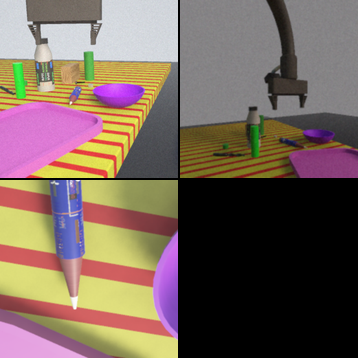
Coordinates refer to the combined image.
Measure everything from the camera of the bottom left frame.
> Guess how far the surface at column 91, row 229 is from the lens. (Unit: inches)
9.2 in
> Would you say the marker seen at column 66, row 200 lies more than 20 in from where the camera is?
no
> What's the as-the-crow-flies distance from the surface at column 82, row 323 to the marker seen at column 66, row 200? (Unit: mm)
97 mm
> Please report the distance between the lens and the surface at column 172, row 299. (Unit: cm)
24.5 cm
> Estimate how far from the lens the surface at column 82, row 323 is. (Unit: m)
0.266 m
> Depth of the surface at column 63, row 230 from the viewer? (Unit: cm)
21.4 cm
